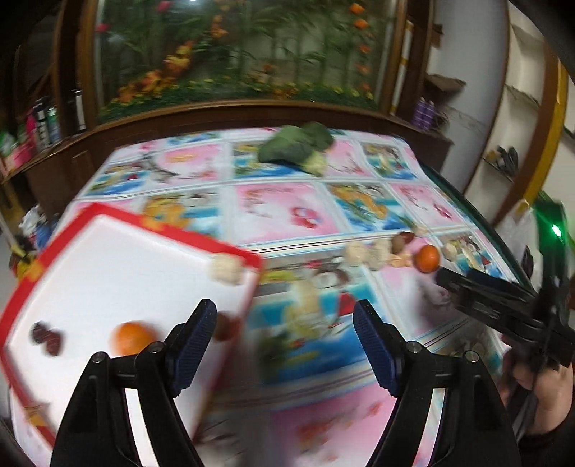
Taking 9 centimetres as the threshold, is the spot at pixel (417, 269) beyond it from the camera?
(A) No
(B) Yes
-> B
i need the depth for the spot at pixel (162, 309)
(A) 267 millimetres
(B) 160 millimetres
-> B
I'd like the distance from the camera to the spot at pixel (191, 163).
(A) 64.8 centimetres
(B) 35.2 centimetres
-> B
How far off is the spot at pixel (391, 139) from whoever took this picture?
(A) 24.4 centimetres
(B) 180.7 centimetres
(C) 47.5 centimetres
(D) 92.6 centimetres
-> C
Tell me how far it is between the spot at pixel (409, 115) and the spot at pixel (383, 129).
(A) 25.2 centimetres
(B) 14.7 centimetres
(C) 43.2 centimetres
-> A
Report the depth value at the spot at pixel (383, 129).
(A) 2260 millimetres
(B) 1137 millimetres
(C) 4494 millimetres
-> B
